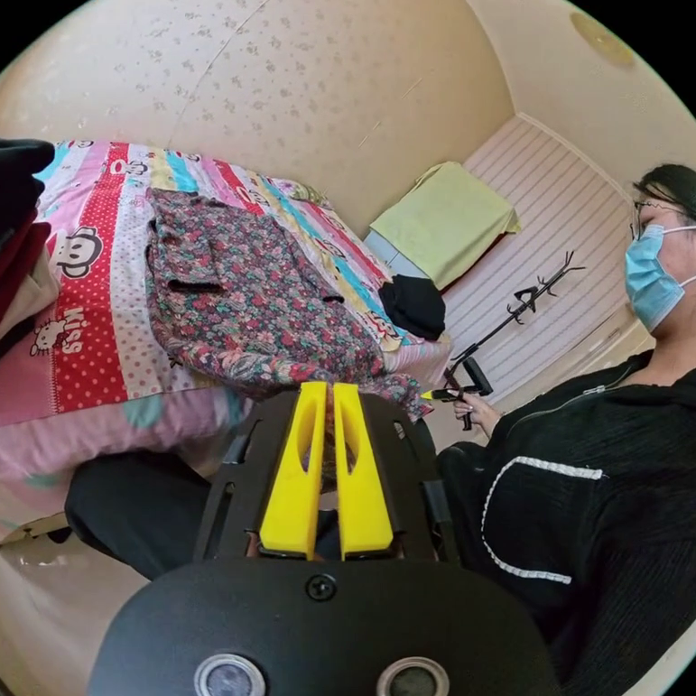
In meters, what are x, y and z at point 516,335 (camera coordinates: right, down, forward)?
(1.891, -0.202, 2.545)

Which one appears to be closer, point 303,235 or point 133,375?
point 133,375

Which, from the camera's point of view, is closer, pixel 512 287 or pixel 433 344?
pixel 433 344

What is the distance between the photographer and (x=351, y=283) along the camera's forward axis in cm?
120.9

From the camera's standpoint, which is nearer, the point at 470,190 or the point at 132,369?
the point at 132,369

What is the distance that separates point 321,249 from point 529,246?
2.472m

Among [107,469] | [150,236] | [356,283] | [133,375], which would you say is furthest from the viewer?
[356,283]

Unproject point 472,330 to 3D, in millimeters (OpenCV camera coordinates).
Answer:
(1464, -236, 2840)

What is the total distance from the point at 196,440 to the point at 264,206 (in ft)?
4.236

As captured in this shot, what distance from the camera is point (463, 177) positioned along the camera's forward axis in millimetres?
2291

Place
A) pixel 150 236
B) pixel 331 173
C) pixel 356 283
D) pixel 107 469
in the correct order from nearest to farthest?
pixel 107 469 < pixel 150 236 < pixel 356 283 < pixel 331 173

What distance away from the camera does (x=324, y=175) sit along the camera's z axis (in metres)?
1.960

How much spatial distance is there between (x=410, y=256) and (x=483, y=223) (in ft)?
2.743

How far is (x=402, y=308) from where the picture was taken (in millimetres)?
1174

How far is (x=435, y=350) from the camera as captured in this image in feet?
4.390

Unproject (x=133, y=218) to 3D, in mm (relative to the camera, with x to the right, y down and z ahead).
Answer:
(-616, -418, 544)

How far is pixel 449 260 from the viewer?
2.409m

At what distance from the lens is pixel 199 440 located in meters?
0.397

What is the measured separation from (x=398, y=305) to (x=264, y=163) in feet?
4.921

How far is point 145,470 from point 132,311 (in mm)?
296

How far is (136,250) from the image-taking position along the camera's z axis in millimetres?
485

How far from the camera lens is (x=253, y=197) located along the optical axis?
125.9 centimetres

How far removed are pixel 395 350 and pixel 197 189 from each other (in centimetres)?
113.9
